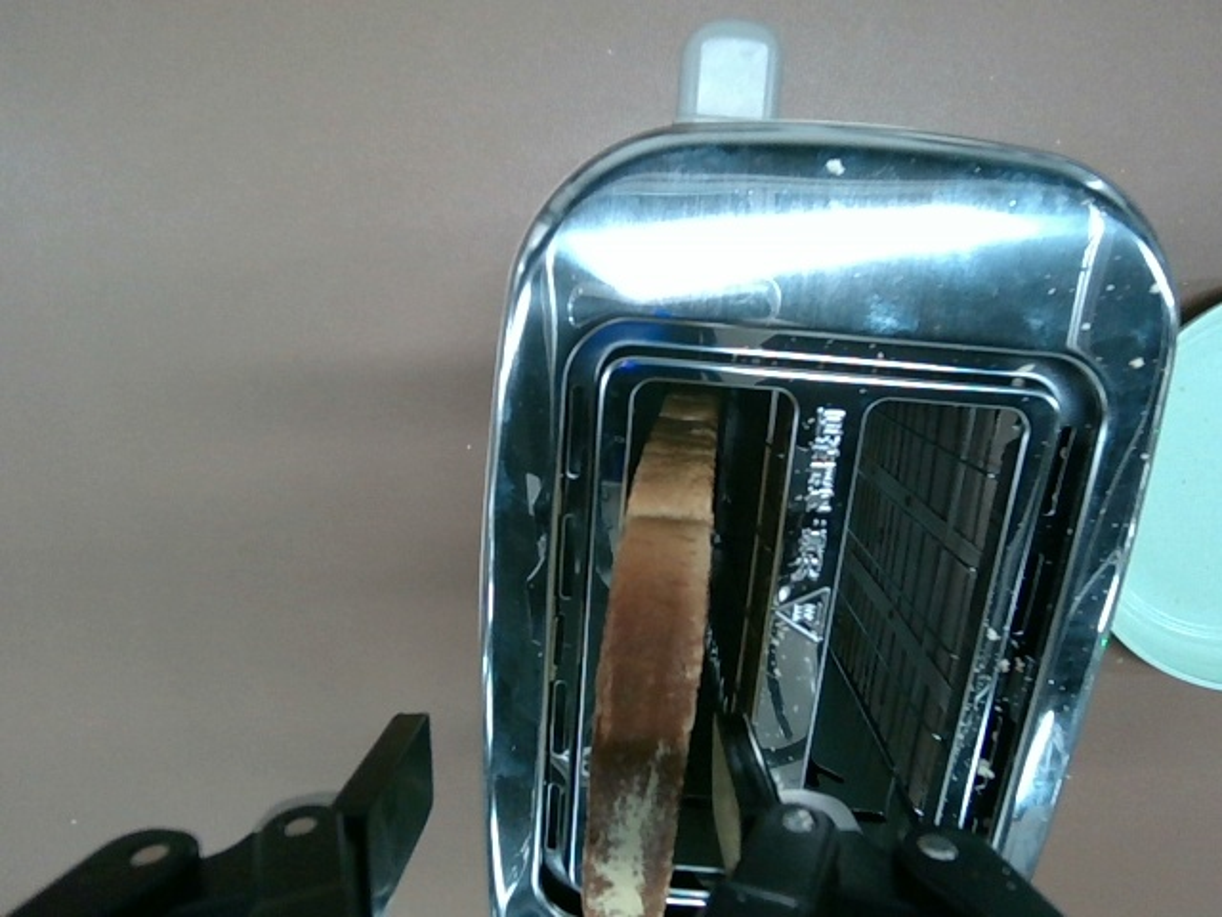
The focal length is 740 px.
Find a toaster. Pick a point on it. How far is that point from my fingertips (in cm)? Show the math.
Where the fingertips would meet: at (570, 746), depth: about 16.4 cm
Toaster: at (927, 323), depth: about 15.6 cm
Ahead = object depth - fingertip depth = 15.6 - 16.4 = -0.8 cm
Right of the fingertips: about 7.6 cm
Down from the fingertips: about -9.3 cm
Distance = sqrt(ahead^2 + right^2 + down^2) = sqrt((-0.8)^2 + 7.6^2 + (-9.3)^2) = 12.0 cm
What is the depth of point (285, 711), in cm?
40.0
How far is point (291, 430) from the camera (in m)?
0.358
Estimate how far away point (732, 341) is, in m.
0.159
